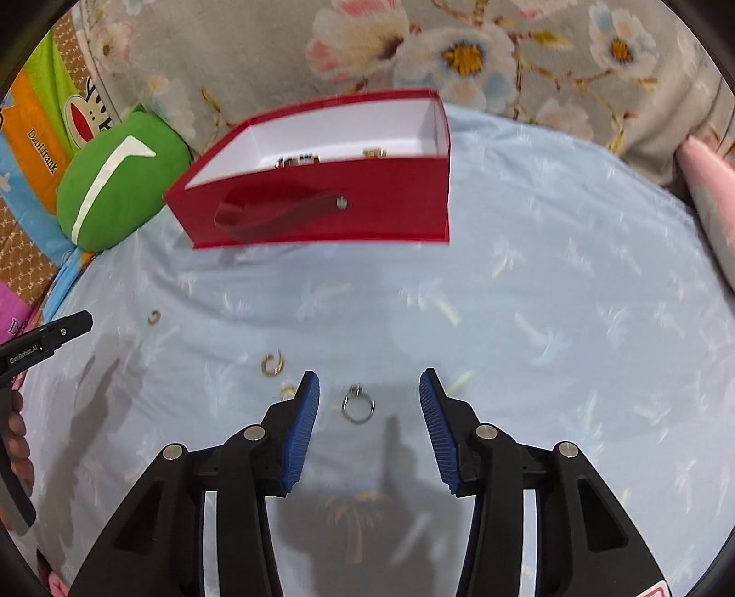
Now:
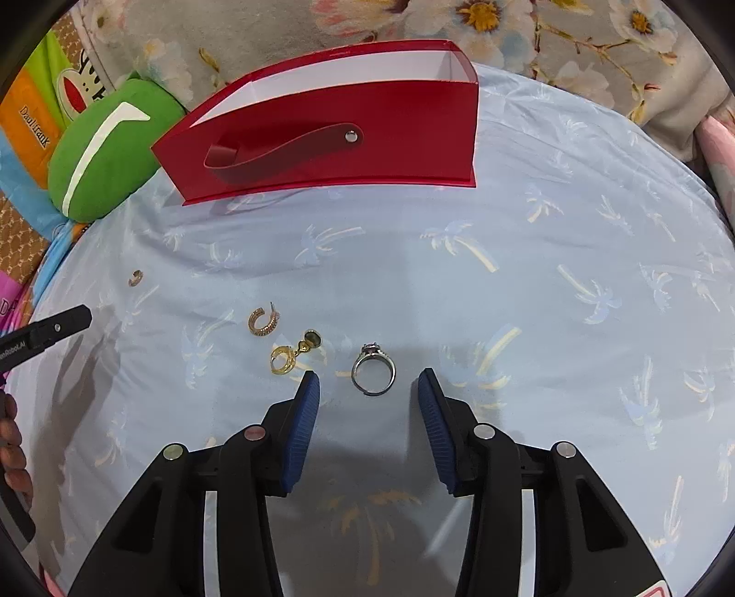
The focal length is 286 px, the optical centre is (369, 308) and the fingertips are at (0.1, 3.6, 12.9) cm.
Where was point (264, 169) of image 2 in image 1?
[267, 230]
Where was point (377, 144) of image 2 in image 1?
[365, 208]
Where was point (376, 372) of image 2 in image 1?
[360, 406]
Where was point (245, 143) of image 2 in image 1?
[250, 199]
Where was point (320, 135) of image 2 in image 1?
[315, 203]
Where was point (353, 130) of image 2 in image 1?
[343, 197]
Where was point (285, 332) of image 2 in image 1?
[290, 374]
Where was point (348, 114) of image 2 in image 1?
[340, 183]
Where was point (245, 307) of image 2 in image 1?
[258, 353]
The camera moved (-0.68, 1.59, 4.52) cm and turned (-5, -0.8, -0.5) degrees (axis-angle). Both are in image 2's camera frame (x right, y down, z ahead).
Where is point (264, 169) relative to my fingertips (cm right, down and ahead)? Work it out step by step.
Match in image 1: (267, 230)
Lens distortion: too large to triangulate
Estimated depth ~ 20.1 cm
Right of the camera ~ -8.5 cm
Down from the camera ~ -11.3 cm
Offset = (right, down, depth) - fingertips = (-8.5, -11.3, 20.1) - (0.1, 3.6, 12.9) = (-8.6, -14.9, 7.2) cm
Between the fingers? no
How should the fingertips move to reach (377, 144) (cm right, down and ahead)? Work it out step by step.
Match in image 1: (365, 208)
Lens distortion: too large to triangulate
Estimated depth ~ 19.7 cm
Right of the camera ~ 0.7 cm
Down from the camera ~ -12.9 cm
Offset = (right, down, depth) - fingertips = (0.7, -12.9, 19.7) - (0.1, 3.6, 12.9) = (0.6, -16.5, 6.8) cm
Between the fingers? no
